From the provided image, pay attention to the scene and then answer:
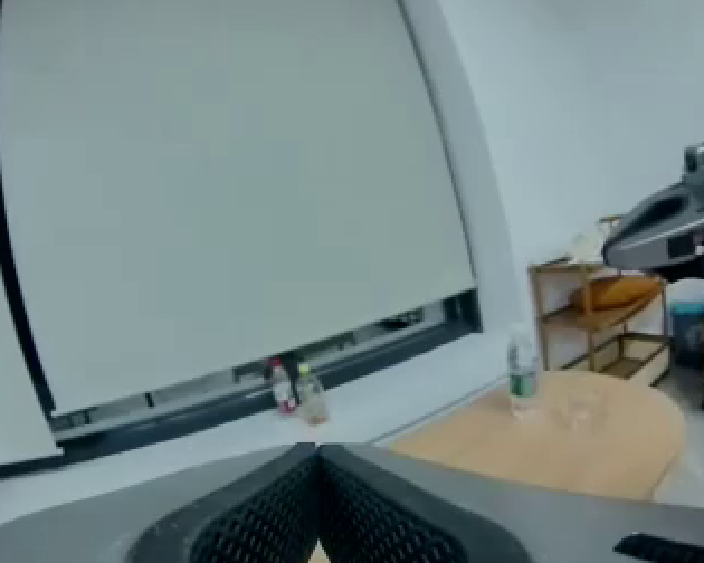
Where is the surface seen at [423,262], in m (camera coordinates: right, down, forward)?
(0.296, -0.078, 1.390)

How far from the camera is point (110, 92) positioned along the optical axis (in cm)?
88.5

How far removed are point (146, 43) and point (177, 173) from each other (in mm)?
527

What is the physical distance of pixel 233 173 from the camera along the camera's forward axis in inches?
42.25

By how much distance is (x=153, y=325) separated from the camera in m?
0.979

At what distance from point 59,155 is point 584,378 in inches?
68.42

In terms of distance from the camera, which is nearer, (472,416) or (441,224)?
(472,416)

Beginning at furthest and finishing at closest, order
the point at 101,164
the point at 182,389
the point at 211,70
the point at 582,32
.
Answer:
the point at 582,32 > the point at 182,389 > the point at 211,70 > the point at 101,164

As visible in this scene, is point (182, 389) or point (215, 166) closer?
point (215, 166)

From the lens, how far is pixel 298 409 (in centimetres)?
109.9

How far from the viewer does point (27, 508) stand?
0.698 meters

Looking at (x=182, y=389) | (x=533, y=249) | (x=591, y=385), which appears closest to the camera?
(x=591, y=385)

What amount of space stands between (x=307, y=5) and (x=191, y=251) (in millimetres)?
1122

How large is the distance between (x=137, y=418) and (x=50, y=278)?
0.622 metres

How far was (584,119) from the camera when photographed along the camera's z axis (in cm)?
158.6

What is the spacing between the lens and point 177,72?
976 millimetres

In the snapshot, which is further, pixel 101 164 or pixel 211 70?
pixel 211 70

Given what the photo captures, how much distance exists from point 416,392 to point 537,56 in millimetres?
1689

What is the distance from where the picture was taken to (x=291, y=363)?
3.793ft

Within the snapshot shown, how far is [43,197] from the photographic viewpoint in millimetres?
814

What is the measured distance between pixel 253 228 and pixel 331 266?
1.030 feet

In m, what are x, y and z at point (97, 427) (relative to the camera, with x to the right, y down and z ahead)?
(-0.954, 0.571, 1.011)

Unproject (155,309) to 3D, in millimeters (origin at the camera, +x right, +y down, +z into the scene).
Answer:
(-636, 93, 981)
